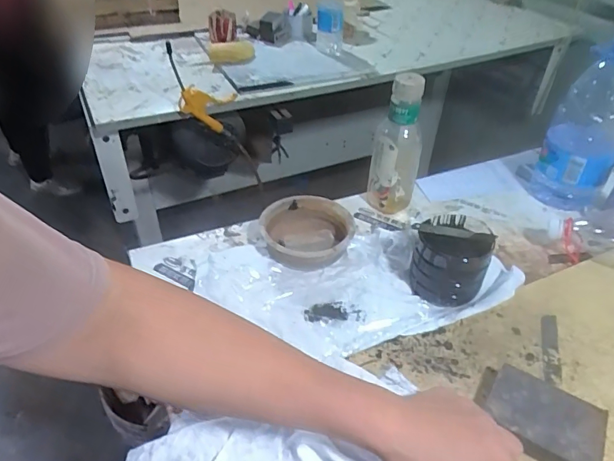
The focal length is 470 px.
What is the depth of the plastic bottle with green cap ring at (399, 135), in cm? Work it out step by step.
Edges: (408, 72), (387, 214)
Real size ~ 20.5 cm
Size in pixels = sqrt((408 - 387)**2 + (214 - 72)**2) = 144 px
Distance from the camera = focal length * real size / size in pixels = 470 * 20.5 / 144 = 66.9 cm
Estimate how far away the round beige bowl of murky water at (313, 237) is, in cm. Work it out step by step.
Edges: (260, 231), (355, 231)
Real size ~ 13.1 cm
Size in pixels = 355 - 260 = 95 px
Distance from the camera = focal length * real size / size in pixels = 470 * 13.1 / 95 = 64.8 cm
